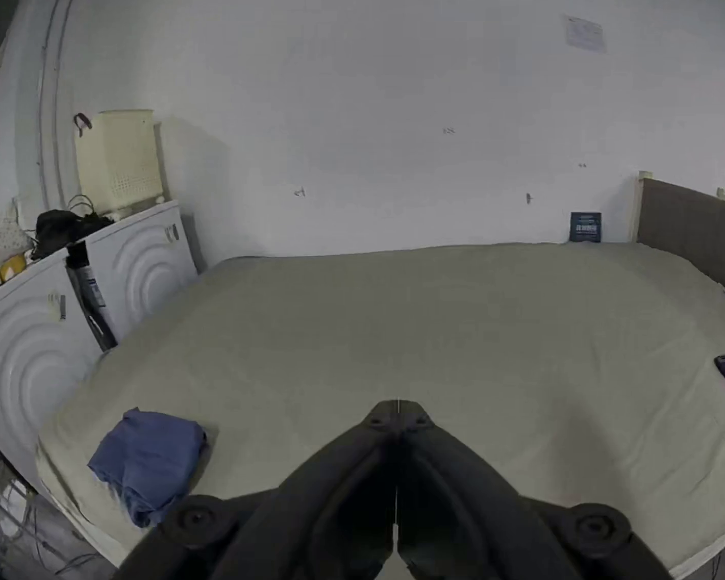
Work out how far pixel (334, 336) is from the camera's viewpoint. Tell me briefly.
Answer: Along the camera's viewing axis, pixel (334, 336) is 0.638 metres out.
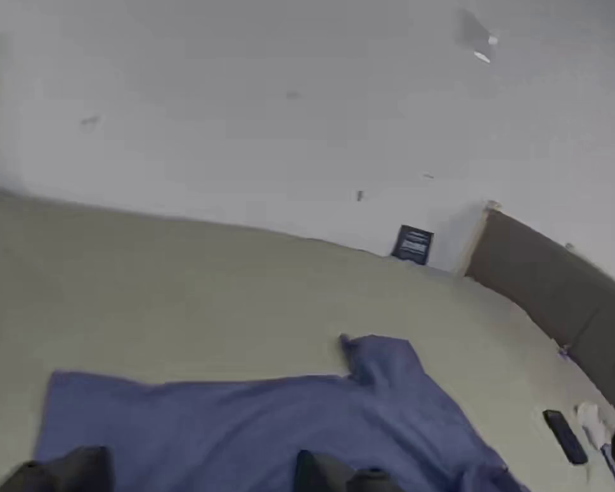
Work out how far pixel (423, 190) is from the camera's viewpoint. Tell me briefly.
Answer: Along the camera's viewing axis, pixel (423, 190) is 1.432 metres out.
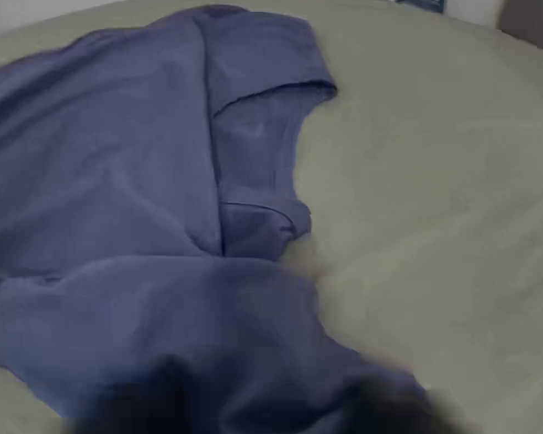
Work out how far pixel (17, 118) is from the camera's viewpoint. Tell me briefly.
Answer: Along the camera's viewing axis, pixel (17, 118) is 0.231 metres out.
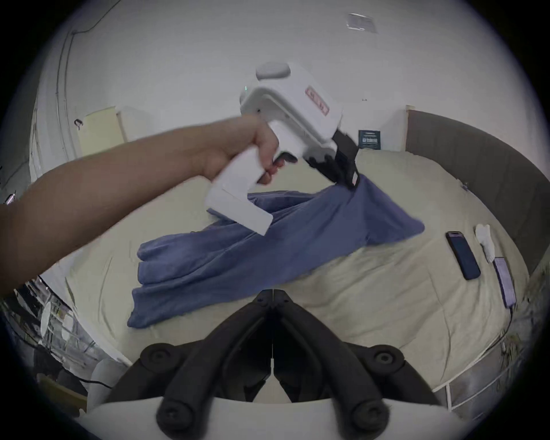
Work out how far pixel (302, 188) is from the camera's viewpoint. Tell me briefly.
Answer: Along the camera's viewing axis, pixel (302, 188) is 0.538 metres out.
